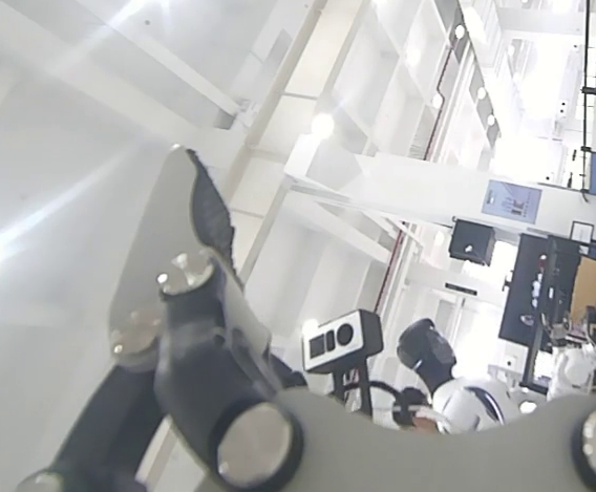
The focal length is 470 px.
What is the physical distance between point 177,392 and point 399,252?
530.1cm

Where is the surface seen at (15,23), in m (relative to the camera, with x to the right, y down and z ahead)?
(-1.621, -1.379, 3.345)

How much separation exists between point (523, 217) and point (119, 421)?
4.22 meters

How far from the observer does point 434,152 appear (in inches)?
204.33

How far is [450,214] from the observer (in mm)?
4058

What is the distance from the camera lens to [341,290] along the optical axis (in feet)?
16.89

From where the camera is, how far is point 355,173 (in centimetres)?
427.3

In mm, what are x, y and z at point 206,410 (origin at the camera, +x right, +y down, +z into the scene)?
(-10, 21, 81)

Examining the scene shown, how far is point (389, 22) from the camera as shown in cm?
438.8

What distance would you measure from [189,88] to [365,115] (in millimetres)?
1520

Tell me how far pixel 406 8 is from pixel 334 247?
8.264ft

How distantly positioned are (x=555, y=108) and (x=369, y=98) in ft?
7.95

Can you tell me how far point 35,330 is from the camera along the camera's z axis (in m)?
4.25

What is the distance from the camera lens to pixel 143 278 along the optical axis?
0.355 ft

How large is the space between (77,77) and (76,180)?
73.0 centimetres

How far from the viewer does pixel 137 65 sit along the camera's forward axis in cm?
379.8

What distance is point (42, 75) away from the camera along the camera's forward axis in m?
3.58

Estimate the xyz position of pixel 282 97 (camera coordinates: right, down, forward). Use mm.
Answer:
(-148, -1234, 4073)
